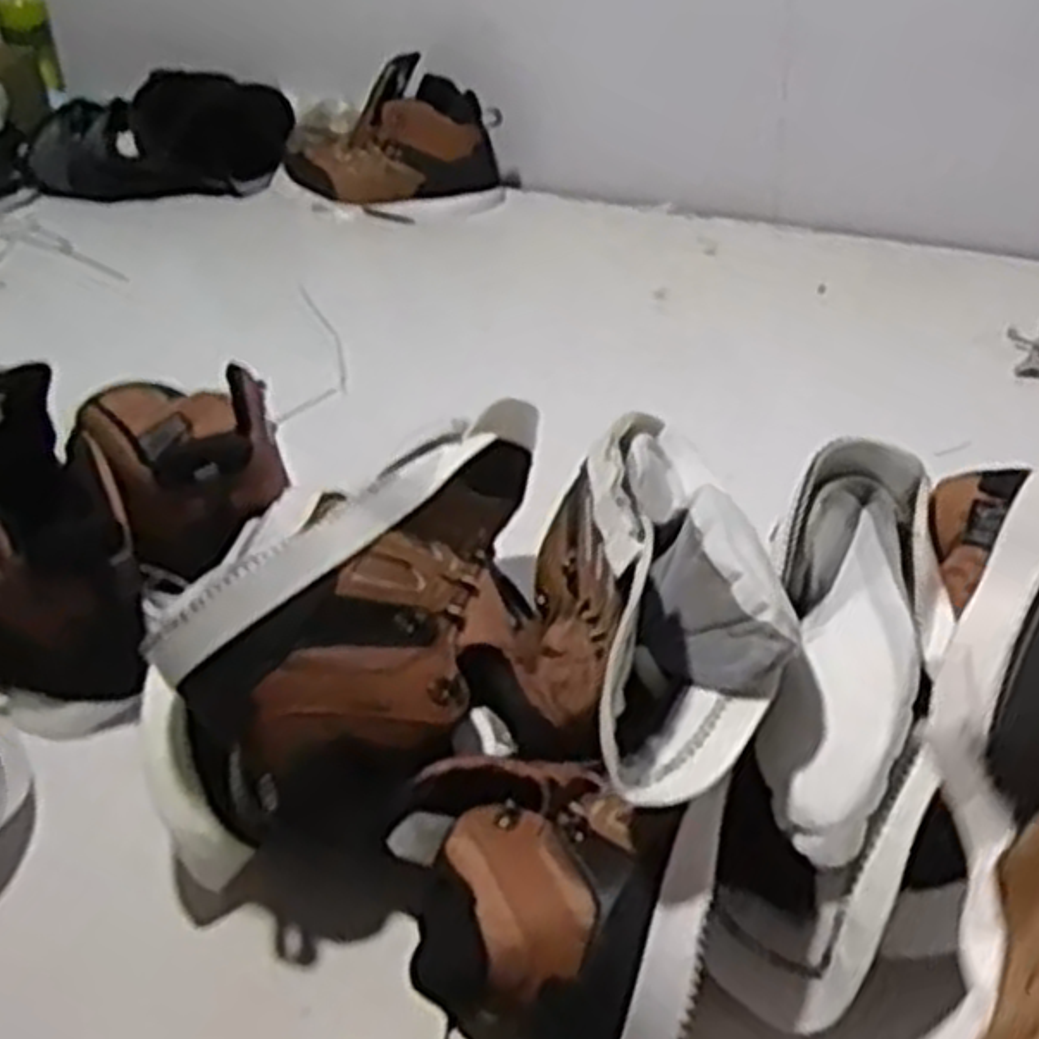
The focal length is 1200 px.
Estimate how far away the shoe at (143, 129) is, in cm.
149.0
